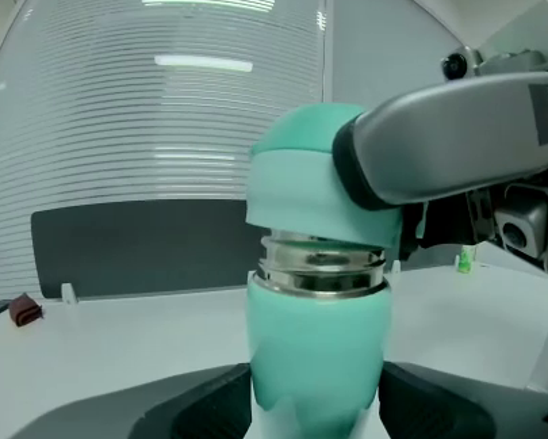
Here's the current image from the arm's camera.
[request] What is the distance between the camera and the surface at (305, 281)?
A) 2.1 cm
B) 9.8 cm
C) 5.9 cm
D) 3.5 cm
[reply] C
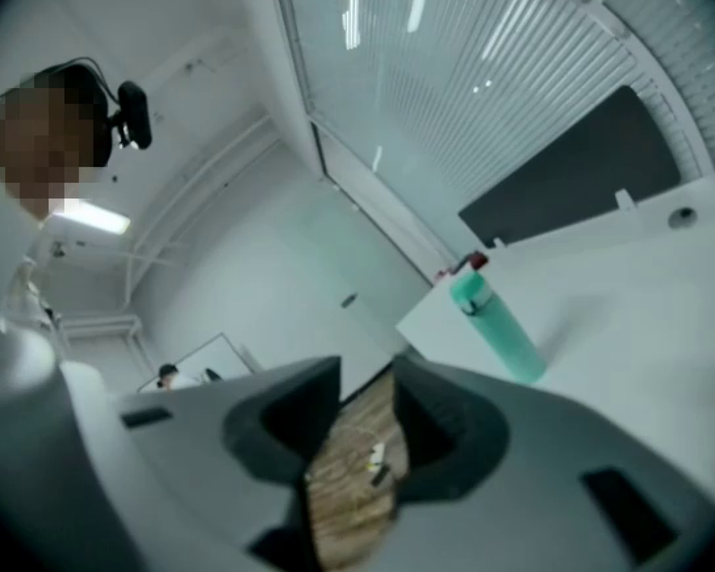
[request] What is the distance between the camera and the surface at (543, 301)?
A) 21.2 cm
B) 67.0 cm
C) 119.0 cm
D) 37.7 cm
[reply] D
